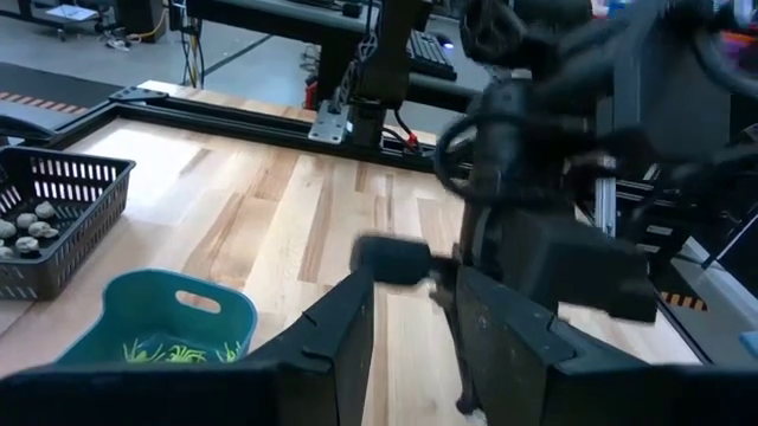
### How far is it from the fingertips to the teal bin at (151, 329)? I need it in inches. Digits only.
9.8

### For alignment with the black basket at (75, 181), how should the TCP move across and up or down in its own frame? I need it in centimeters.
left by 31.3 / down by 4.0

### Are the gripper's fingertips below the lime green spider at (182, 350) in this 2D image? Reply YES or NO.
NO.

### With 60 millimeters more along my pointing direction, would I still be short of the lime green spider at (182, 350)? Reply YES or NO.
YES.

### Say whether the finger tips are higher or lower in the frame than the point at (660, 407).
Higher.

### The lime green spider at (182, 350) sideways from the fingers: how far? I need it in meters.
left by 0.152

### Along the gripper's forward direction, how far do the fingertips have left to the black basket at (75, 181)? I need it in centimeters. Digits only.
26.5

